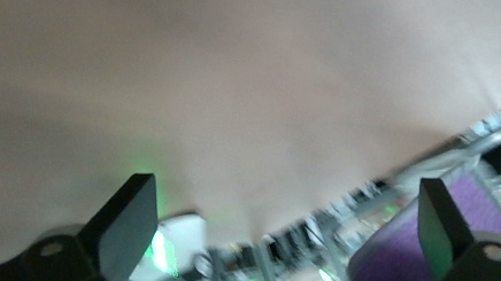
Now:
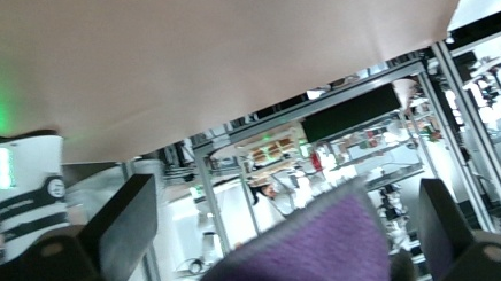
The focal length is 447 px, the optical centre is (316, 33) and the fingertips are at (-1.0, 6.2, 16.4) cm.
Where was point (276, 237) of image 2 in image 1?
[411, 215]
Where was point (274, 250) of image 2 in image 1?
[408, 228]
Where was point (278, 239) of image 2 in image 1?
[412, 216]
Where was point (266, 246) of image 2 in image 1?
[402, 223]
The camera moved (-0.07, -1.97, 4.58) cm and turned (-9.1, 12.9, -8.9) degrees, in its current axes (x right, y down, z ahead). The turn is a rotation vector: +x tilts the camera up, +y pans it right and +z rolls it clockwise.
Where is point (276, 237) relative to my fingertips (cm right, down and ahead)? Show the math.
Match in image 1: (411, 215)
Lens distortion: small
Without the rotation = (411, 215) rotated by (9.1, -12.9, 8.9) degrees = (285, 139)
Shift in y = 139 − 237 = -98 px
Pixels from centre = 139 − 33 = 106 px
Depth = (focal length × move down − pixels from centre × move ahead) / shift = (447 × (-1.97) − 106 × 4.58) / (-98) = (-880.59 − 485.48) / (-98) = -1366.07 / (-98) = 13.9 cm
Right of the camera = (x − centre x) × depth / focal length = (276 − 316) × 13.9 / 447 = -1.2 cm
Down from the camera = (y − centre y) × depth / focal length = (237 − 33) × 13.9 / 447 = 6.3 cm
Offset = (right, down, depth) − fingertips = (-1.2, 6.3, 13.9) − (-1.0, 6.2, 16.4) = (-0.2, 0.1, -2.5) cm
Between the fingers? yes
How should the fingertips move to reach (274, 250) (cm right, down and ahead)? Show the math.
Match in image 1: (408, 228)
Lens distortion: small
Without the rotation = (408, 228) rotated by (9.1, -12.9, 8.9) degrees = (280, 150)
Shift in y = 150 − 250 = -100 px
Pixels from centre = 150 − 33 = 117 px
Depth = (focal length × move down − pixels from centre × move ahead) / shift = (447 × (-1.97) − 117 × 4.58) / (-100) = (-880.59 − 535.86) / (-100) = -1416.45 / (-100) = 14.2 cm
Right of the camera = (x − centre x) × depth / focal length = (274 − 316) × 14.2 / 447 = -1.3 cm
Down from the camera = (y − centre y) × depth / focal length = (250 − 33) × 14.2 / 447 = 6.9 cm
Offset = (right, down, depth) − fingertips = (-1.3, 6.9, 14.2) − (-1.0, 6.2, 16.4) = (-0.3, 0.7, -2.2) cm
Between the fingers? yes
